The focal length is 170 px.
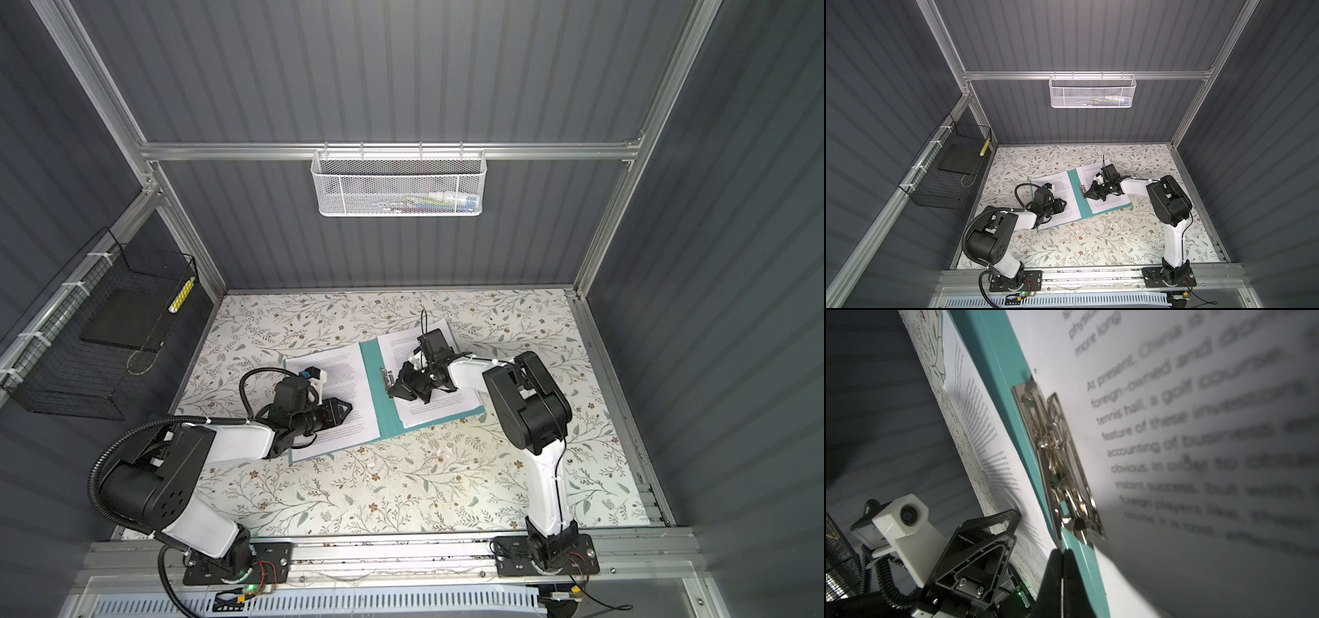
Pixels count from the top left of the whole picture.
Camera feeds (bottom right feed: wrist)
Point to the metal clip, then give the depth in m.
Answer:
(1060,459), 0.090 m

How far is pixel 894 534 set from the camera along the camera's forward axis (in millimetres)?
163

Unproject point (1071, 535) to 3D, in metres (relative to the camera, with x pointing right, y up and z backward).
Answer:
(0.005, -0.048, -0.119)

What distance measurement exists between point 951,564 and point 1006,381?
0.567ft

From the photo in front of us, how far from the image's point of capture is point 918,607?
0.158 meters

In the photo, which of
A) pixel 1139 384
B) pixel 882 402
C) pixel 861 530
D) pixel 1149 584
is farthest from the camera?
pixel 882 402

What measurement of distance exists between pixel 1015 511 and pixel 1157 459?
192 millimetres

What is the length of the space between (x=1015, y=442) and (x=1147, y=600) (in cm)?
11.7

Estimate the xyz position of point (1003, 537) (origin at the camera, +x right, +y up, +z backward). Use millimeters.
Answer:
(-61, -74, -176)

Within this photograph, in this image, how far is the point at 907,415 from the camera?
48.3cm

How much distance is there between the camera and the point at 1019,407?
0.088 m

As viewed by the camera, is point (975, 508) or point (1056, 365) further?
point (975, 508)

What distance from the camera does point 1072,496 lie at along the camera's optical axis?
0.307ft

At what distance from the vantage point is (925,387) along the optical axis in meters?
0.497

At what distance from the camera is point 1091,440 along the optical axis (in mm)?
67

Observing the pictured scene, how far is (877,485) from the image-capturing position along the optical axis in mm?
468

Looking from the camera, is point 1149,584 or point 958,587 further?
point 958,587

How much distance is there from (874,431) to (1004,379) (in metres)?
0.573
